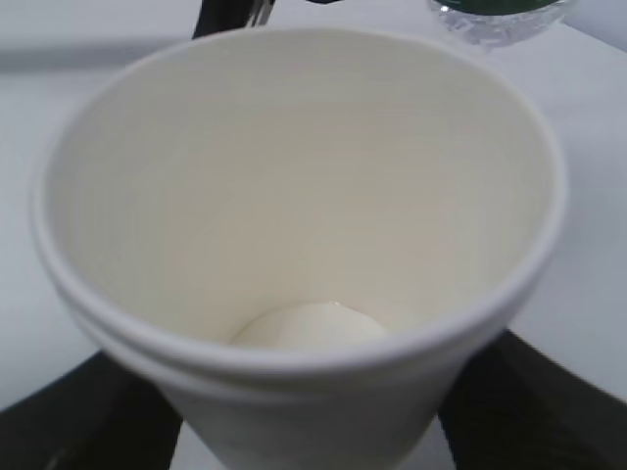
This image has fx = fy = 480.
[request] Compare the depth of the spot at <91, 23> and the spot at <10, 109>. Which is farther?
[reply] the spot at <91, 23>
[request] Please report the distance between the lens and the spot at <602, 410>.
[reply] 6.8 cm
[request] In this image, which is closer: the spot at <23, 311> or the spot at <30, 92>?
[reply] the spot at <23, 311>
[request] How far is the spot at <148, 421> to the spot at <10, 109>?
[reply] 28.4 cm
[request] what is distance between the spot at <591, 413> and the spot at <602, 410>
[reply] 0.2 cm
